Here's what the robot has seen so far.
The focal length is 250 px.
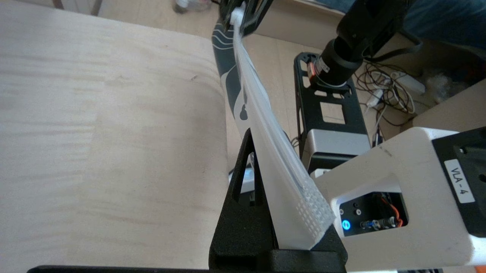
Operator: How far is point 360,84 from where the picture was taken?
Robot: 1.514 metres.
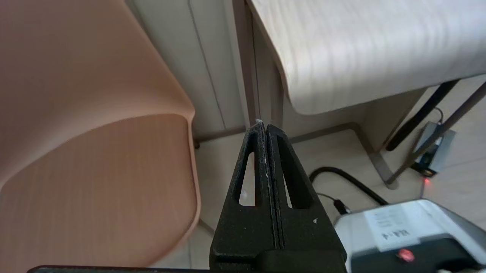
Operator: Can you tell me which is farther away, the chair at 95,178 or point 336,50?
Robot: The chair at 95,178.
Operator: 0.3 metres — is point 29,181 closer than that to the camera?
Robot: No.
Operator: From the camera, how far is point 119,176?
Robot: 0.551 metres.
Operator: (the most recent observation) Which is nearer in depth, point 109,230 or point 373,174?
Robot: Point 109,230.
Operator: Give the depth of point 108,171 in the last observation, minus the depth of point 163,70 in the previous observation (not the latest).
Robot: 0.287 metres.
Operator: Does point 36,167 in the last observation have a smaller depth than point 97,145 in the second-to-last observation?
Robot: No.
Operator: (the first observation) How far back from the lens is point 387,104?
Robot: 1.499 metres.
